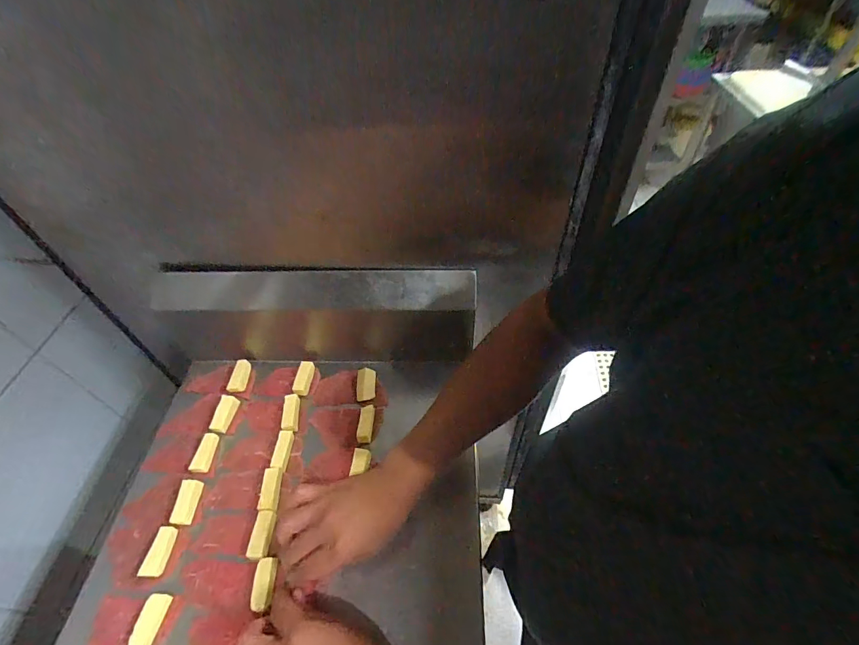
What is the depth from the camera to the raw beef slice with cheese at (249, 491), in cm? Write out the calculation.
Edges: (214, 487), (281, 489)
Physical span across the line of sight ≈ 8.1 cm
Apparent span = √((281 - 214)² + (489 - 487)²) = 67 px
Focal length ≈ 410 px
Depth = focal length × physical span / apparent span = 410 × 8.1 / 67 = 49.6 cm
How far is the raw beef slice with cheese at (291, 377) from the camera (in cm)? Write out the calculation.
Edges: (260, 384), (312, 386)
Physical span across the line of sight ≈ 7.4 cm
Apparent span = √((312 - 260)² + (386 - 384)²) = 52 px
Depth = focal length × physical span / apparent span = 410 × 7.4 / 52 = 58.3 cm
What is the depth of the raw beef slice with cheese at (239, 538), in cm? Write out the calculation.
Edges: (200, 534), (271, 543)
Physical span across the line of sight ≈ 8.1 cm
Apparent span = √((271 - 200)² + (543 - 534)²) = 72 px
Depth = focal length × physical span / apparent span = 410 × 8.1 / 72 = 46.1 cm
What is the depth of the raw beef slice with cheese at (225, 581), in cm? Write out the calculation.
Edges: (189, 578), (277, 567)
Physical span across the line of sight ≈ 9.4 cm
Apparent span = √((277 - 189)² + (578 - 567)²) = 89 px
Depth = focal length × physical span / apparent span = 410 × 9.4 / 89 = 43.3 cm
